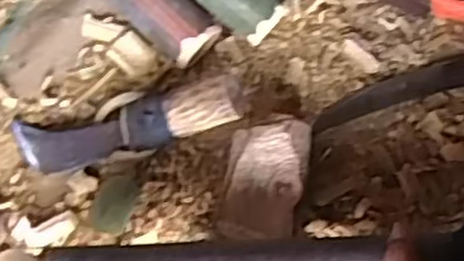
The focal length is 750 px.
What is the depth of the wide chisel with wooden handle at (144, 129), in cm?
72.8
